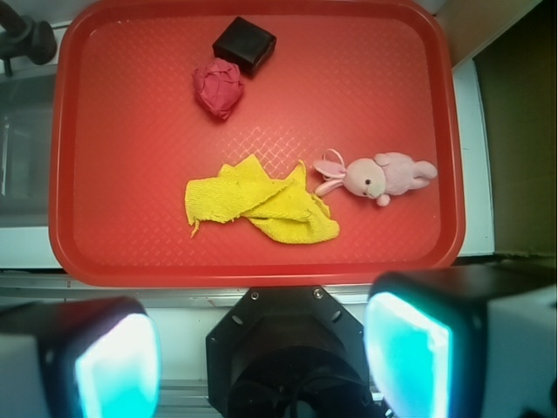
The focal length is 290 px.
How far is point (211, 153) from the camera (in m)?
0.290
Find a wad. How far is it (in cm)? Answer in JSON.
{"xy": [219, 84], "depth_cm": 27.1}
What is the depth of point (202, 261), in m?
0.286
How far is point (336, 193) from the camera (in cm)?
29.0
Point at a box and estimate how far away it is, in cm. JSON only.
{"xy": [245, 44], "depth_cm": 27.1}
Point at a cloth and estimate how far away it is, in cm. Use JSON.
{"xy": [261, 205], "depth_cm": 27.3}
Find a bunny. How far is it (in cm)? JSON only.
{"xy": [377, 174], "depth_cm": 26.5}
